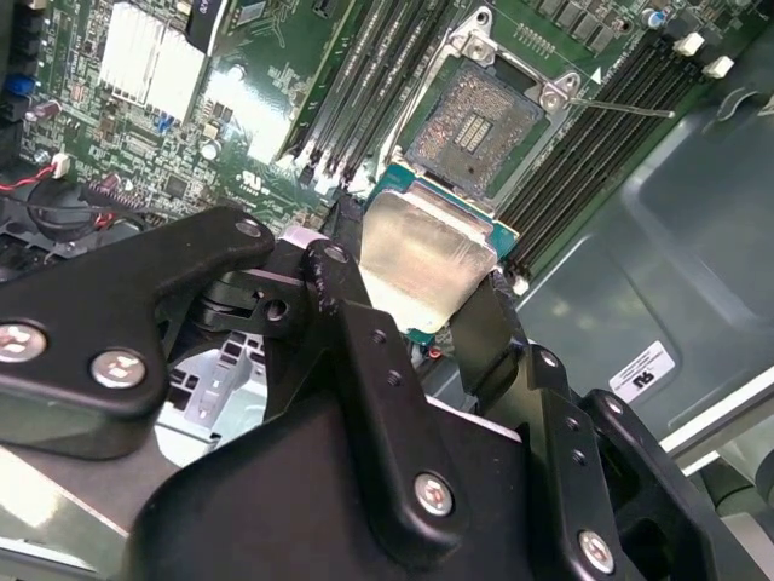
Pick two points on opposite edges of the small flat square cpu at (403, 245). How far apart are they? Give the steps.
Physical size ≈ 4.1 cm
Edge pixels: (362, 220), (473, 289)
Size in the image = √((473 - 362)² + (289 - 220)²) = 131 px
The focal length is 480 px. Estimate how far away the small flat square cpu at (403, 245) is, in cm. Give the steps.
Distance = focal length × physical size / size in the image = 480 × 4.1 / 131 = 15.0 cm
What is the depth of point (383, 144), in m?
0.262
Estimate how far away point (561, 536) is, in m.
0.066
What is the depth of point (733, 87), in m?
0.230
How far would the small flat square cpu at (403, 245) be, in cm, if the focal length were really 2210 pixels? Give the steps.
Distance = focal length × physical size / size in the image = 2210 × 4.1 / 131 = 69.2 cm
